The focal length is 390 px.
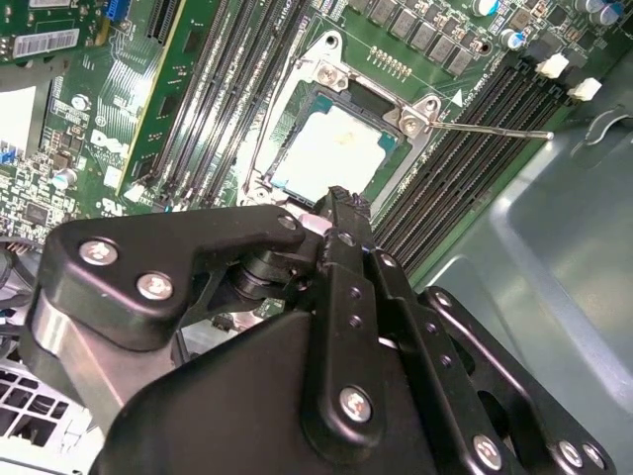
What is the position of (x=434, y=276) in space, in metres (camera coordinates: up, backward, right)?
(-0.025, -0.239, 0.073)

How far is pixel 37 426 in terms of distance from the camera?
8.93 inches

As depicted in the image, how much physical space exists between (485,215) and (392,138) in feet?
0.240

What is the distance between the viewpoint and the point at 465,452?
2.52 inches

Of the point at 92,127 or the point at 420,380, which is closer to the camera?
the point at 420,380

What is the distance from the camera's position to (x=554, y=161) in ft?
0.642

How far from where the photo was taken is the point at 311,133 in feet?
0.620

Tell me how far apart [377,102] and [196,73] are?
0.085 meters

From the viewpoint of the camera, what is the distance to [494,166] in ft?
0.669

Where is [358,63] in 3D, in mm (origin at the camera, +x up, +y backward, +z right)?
(79, -179, 20)

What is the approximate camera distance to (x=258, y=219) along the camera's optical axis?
0.107 metres

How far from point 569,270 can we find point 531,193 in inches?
2.08

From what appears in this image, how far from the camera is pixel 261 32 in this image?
171 mm

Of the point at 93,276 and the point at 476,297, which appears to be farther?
the point at 476,297

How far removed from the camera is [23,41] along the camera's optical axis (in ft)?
0.401

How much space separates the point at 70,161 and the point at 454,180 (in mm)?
204

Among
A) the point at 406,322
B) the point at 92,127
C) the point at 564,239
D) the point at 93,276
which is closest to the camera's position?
the point at 93,276

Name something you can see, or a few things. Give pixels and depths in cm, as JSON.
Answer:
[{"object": "thin locking lever", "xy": [496, 129], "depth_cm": 19.4}]
